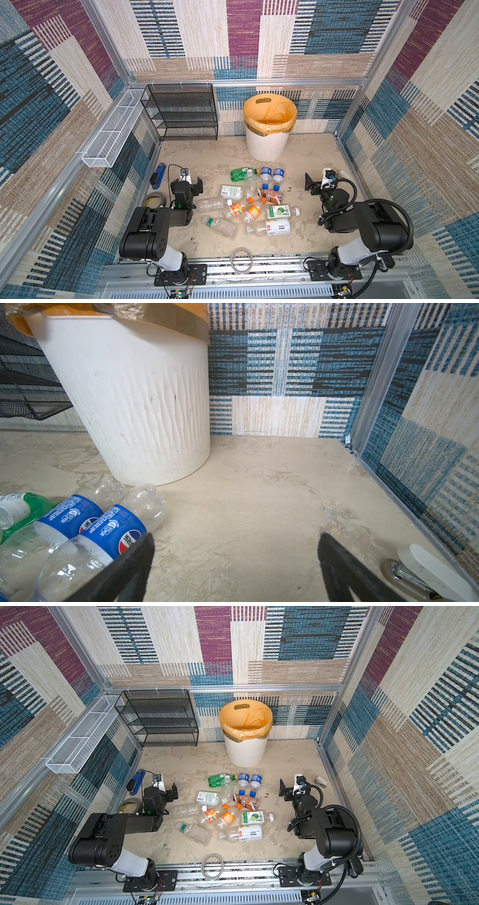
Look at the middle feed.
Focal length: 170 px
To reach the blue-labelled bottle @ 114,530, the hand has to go left.
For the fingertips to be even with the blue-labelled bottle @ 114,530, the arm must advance 2.8in.
